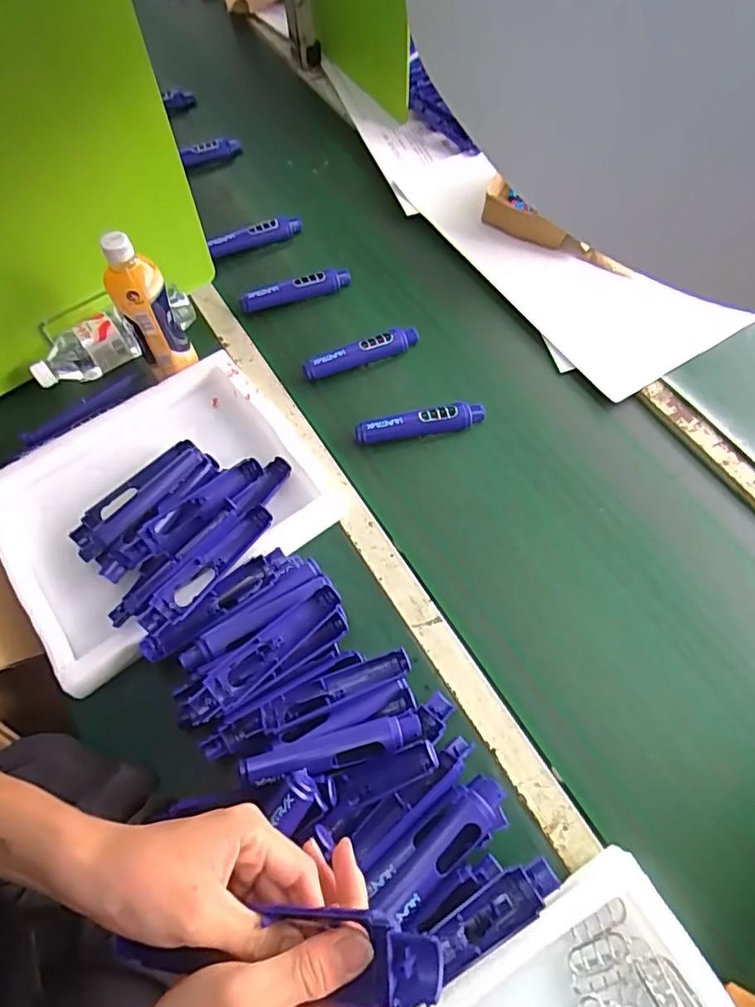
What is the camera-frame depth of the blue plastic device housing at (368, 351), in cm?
79.1
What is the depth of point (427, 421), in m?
0.721
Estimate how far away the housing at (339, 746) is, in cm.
53.3
